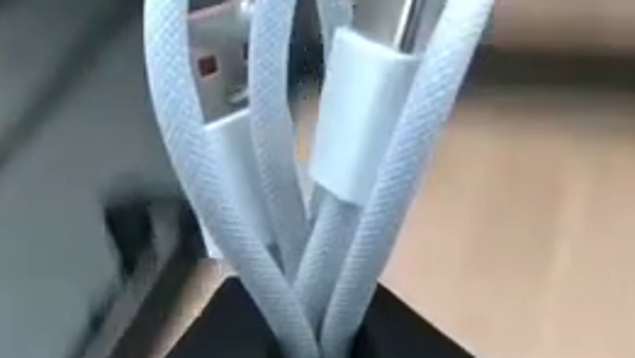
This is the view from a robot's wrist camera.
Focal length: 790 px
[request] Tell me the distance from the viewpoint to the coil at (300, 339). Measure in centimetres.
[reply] Looks like 9.0 cm.
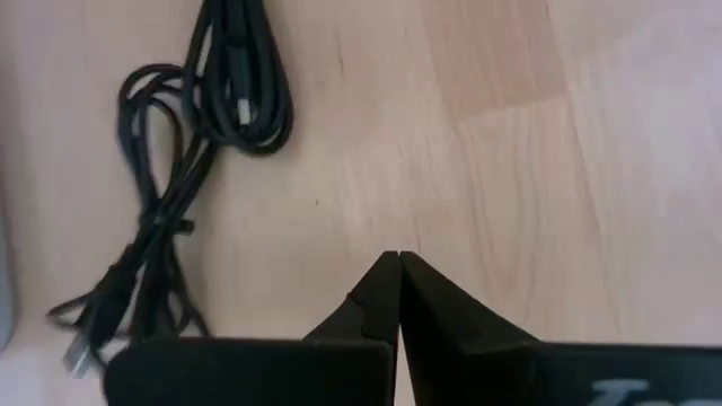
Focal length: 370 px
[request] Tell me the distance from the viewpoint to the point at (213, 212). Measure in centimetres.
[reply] Looks like 15.6 cm.
